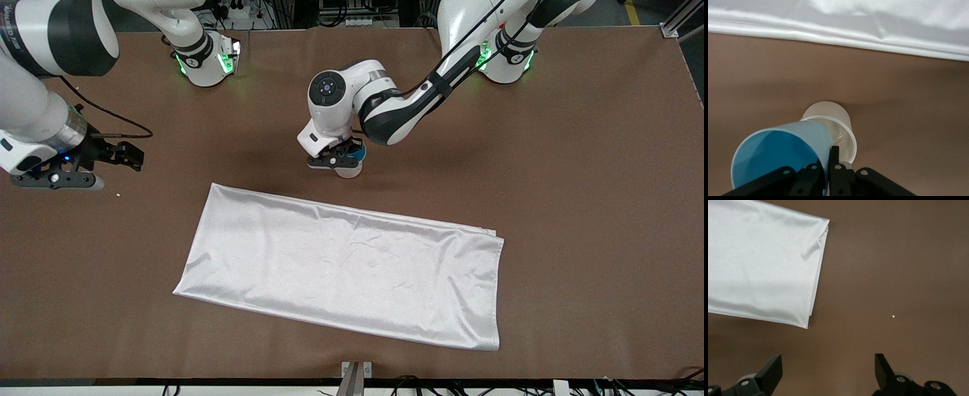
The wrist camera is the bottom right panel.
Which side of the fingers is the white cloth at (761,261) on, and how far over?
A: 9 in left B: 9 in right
A
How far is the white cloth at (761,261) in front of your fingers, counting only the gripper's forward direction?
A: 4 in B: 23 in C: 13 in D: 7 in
C
